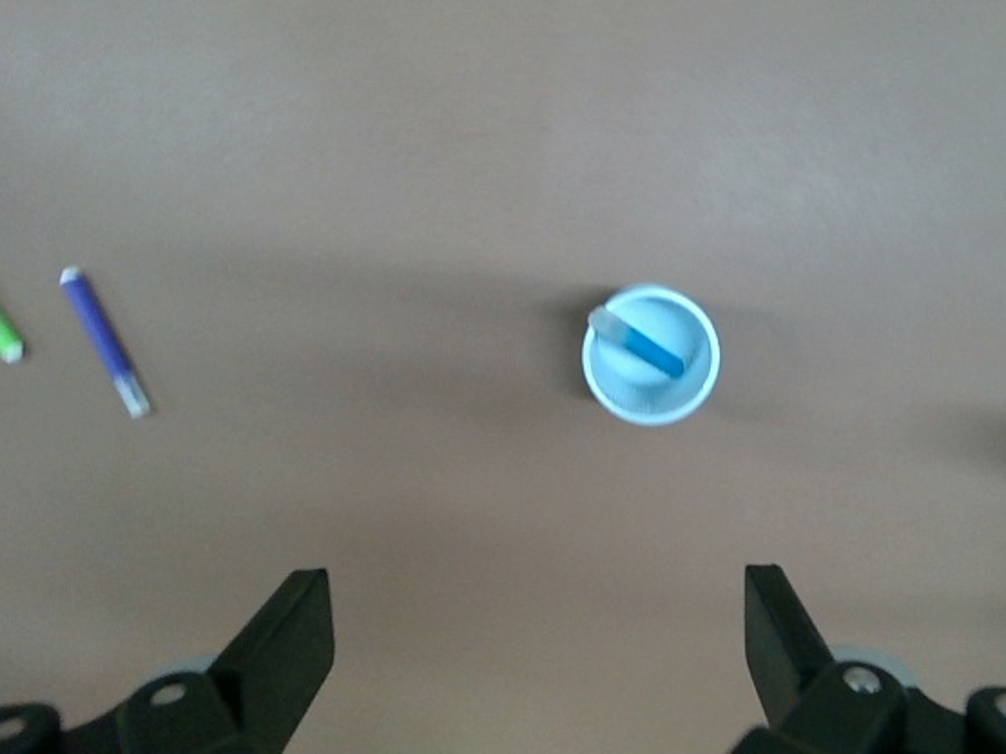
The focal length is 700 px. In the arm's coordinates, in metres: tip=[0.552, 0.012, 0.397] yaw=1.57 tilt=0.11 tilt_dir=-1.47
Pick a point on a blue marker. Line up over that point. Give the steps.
Blue marker: pixel (644, 343)
Spot straight below the gripper: (621, 332)
Offset right in the picture ≈ 0.020 m
Offset up in the picture ≈ 0.003 m
Picture right, in the arm's axes = (cos(yaw), sin(yaw)) = (cos(1.57), sin(1.57)) = (0.001, 1.000)
Picture up, in the arm's axes = (-sin(yaw), cos(yaw)) = (-1.000, 0.001)
Move = offset right × picture right + offset up × picture up = 0.020 × (0.001, 1.000) + 0.003 × (-1.000, 0.001) = (-0.003, 0.020) m
New position = tip + move = (0.552, 0.012) + (-0.003, 0.020) = (0.549, 0.032) m
Distance to move = √((-0.003)² + 0.020²) = 0.02022 m
Lined up before moving (within 0.02 m)? 0.02022 ≥ 0.02, so no
